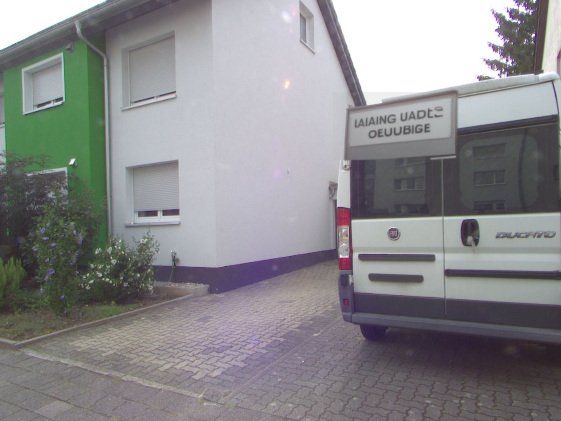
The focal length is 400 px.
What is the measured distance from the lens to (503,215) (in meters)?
3.34

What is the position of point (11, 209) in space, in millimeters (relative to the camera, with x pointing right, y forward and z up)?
(-5257, 7496, 7)

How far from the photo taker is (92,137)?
29.9 ft

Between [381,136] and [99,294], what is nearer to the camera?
[381,136]

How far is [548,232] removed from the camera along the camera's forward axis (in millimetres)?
3212

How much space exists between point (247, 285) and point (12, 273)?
4520mm

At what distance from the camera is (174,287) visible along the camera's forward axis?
783 cm

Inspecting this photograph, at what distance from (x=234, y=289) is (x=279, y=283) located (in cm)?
118

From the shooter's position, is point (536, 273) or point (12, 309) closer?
point (536, 273)

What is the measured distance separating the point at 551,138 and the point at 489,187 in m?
0.54

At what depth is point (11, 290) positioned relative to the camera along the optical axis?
6.41 metres

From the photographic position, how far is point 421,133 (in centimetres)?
375

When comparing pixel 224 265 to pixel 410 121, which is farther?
pixel 224 265

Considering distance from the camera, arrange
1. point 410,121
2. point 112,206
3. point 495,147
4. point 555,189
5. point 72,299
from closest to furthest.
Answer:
point 555,189
point 495,147
point 410,121
point 72,299
point 112,206

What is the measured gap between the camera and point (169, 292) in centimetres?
762

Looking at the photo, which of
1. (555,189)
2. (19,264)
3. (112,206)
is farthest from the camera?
(112,206)

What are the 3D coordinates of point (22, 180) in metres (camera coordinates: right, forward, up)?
(-5.36, 8.00, 0.60)

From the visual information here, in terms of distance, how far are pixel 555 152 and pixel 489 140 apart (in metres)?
0.47

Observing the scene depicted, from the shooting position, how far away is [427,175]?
3.69 metres

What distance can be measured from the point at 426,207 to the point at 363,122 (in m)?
1.03

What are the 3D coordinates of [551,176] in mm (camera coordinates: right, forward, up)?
(2110, 3218, 251)

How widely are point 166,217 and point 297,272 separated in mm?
3845

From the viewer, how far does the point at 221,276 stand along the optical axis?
7956 millimetres
